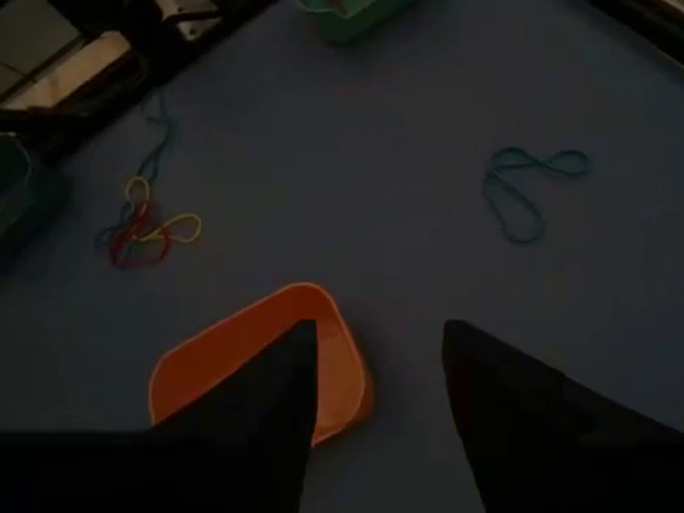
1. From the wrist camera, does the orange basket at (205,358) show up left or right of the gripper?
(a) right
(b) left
b
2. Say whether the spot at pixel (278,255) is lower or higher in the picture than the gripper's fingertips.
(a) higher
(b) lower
a
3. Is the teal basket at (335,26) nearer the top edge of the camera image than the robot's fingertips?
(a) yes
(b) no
a
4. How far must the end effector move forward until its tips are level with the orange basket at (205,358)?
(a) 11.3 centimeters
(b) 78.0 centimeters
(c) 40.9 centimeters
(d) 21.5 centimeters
d
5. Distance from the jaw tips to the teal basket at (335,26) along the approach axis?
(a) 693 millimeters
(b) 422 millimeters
b
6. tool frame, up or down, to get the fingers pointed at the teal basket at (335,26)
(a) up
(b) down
a
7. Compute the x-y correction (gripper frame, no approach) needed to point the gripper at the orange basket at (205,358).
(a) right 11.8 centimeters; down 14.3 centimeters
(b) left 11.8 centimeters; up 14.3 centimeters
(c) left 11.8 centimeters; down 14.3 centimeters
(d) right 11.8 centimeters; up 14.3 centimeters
c
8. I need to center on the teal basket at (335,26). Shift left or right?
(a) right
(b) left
b
